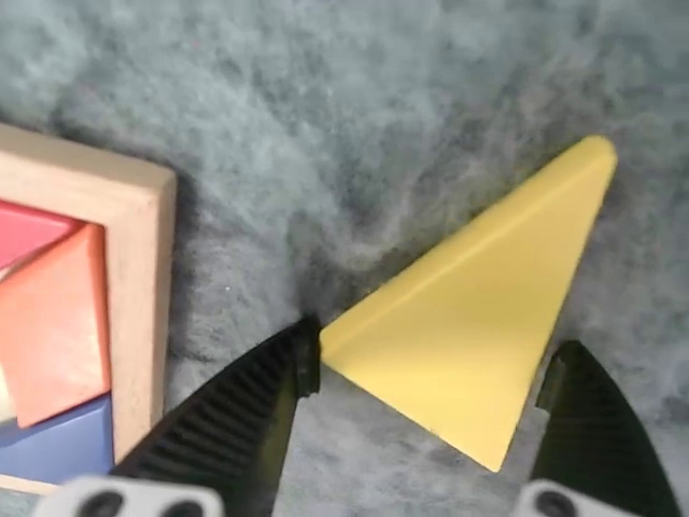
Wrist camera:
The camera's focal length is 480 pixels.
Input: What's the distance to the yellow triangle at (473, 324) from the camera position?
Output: 98 millimetres
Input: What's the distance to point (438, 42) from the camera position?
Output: 75 millimetres
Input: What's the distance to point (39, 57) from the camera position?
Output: 79 millimetres
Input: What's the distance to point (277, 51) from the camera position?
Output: 77 millimetres
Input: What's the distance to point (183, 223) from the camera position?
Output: 98 millimetres
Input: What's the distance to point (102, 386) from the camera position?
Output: 114 millimetres
